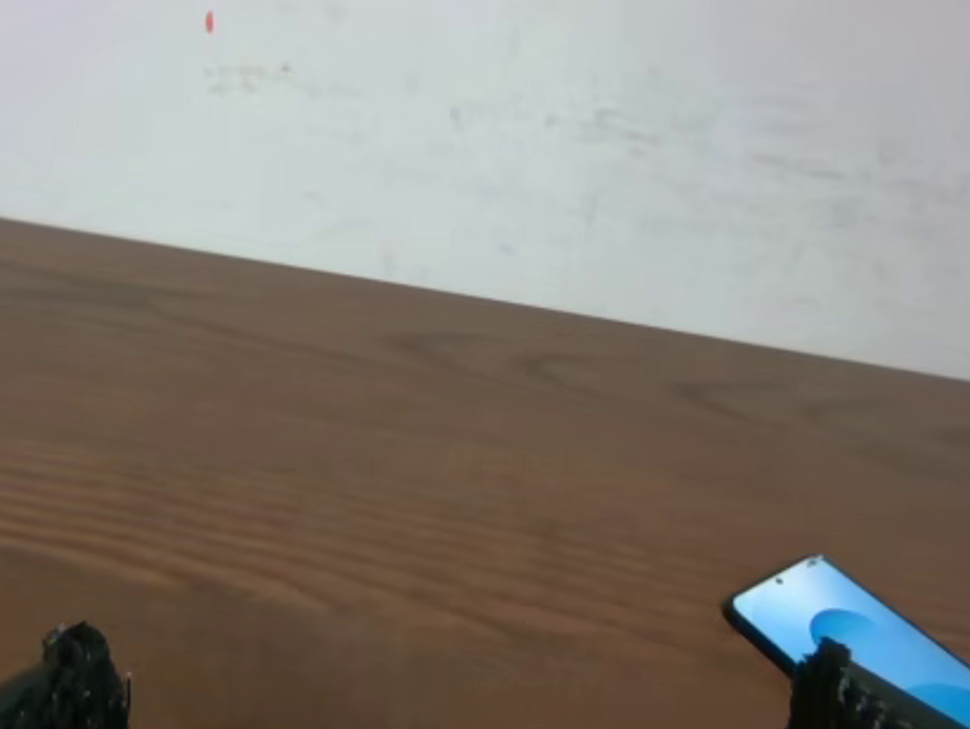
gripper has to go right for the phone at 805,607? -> yes
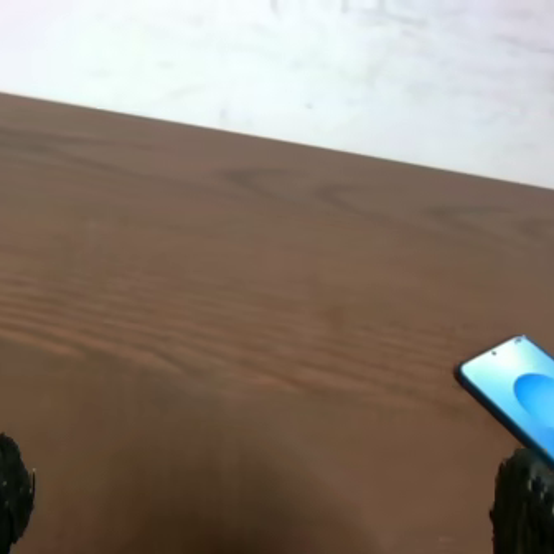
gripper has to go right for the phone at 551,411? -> yes
